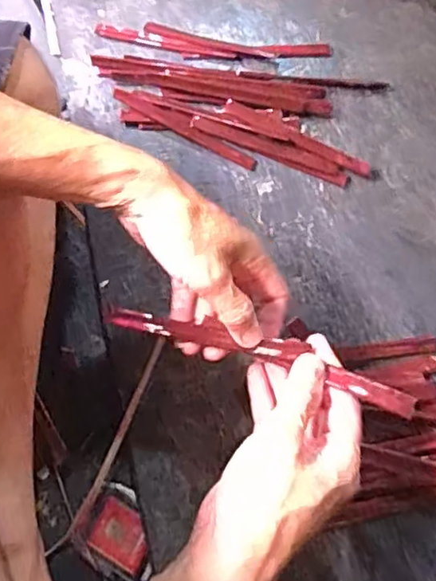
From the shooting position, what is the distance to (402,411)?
42.2cm

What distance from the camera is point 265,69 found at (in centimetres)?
57.2

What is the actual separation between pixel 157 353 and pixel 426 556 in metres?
0.248

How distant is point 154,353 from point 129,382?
0.034m

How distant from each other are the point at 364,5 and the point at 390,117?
0.425ft

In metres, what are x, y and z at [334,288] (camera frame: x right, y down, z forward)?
(0.100, -0.008, 0.562)

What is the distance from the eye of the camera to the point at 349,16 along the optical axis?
0.594 metres

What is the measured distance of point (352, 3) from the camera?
59.7 cm

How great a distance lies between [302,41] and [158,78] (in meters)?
0.152

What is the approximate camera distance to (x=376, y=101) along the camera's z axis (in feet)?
1.877

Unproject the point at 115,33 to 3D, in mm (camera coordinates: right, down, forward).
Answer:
(-102, -258, 568)

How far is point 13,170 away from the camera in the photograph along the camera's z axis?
344mm

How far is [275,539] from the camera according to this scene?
1.215 feet

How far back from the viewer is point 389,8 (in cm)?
59.9

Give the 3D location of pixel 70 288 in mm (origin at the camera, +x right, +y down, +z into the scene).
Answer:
(-138, -6, 570)

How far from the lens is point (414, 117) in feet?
1.884

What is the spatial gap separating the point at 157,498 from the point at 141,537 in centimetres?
3.7
